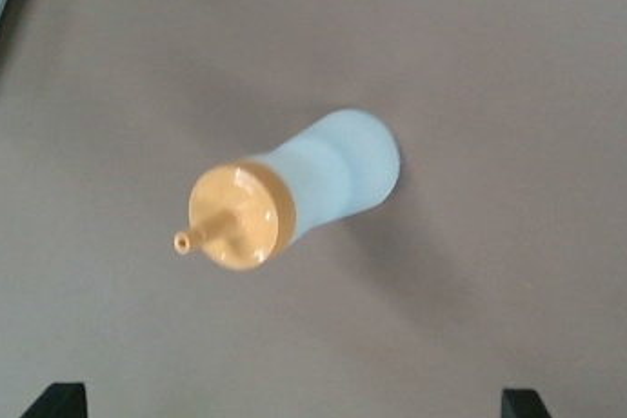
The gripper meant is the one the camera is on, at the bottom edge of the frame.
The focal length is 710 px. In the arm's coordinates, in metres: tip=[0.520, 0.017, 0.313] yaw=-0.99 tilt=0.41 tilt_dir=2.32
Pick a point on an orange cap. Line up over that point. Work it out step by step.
Orange cap: at (242, 215)
Spot straight below the gripper: (516, 157)
Offset right in the picture ≈ -0.106 m
Offset up in the picture ≈ -0.006 m
Picture right, in the arm's axes = (cos(yaw), sin(yaw)) = (cos(-0.99), sin(-0.99)) = (0.549, -0.836)
Picture up, in the arm's axes = (-sin(yaw), cos(yaw)) = (0.836, 0.549)
Move = offset right × picture right + offset up × picture up = -0.106 × (0.549, -0.836) + (-0.006) × (0.836, 0.549) = (-0.063, 0.085) m
Goal = tip + move = (0.520, 0.017) + (-0.063, 0.085) = (0.457, 0.102) m
Length of the move = √((-0.063)² + 0.085²) = 0.106 m
Already lined up (within 0.02 m)? 0.106 ≥ 0.02, so no
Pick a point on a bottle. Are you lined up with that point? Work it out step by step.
Bottle: at (335, 169)
Spot straight below the gripper: (516, 157)
Offset right in the picture ≈ -0.089 m
Offset up in the picture ≈ 0.002 m
Picture right, in the arm's axes = (cos(yaw), sin(yaw)) = (cos(-0.99), sin(-0.99)) = (0.549, -0.836)
Picture up, in the arm's axes = (-sin(yaw), cos(yaw)) = (0.836, 0.549)
Move = offset right × picture right + offset up × picture up = -0.089 × (0.549, -0.836) + 0.002 × (0.836, 0.549) = (-0.047, 0.076) m
Goal = tip + move = (0.520, 0.017) + (-0.047, 0.076) = (0.473, 0.093) m
Length of the move = √((-0.047)² + 0.076²) = 0.089 m
Lined up (within 0.02 m)? 0.089 ≥ 0.02, so no
